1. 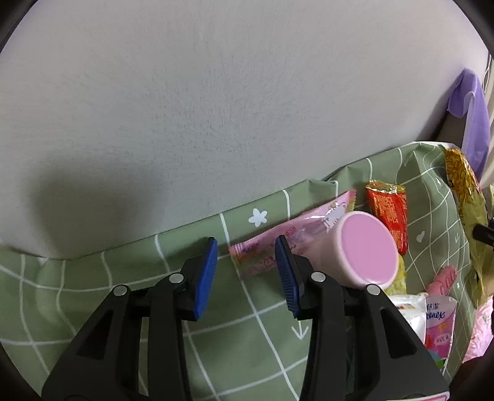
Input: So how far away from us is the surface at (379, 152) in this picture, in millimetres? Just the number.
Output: 126
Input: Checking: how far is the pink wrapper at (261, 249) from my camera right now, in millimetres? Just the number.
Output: 117
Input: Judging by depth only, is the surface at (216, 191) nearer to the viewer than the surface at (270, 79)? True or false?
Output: False.
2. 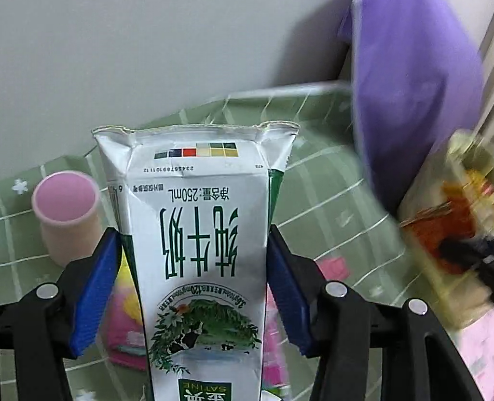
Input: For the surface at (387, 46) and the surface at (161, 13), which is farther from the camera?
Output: surface at (387, 46)
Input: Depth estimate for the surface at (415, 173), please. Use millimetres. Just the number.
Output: 413
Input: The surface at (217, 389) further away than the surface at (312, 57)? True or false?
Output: False.
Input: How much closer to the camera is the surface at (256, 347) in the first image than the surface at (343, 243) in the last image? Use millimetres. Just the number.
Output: 213
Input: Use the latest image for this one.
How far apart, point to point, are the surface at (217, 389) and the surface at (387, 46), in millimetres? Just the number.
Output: 380
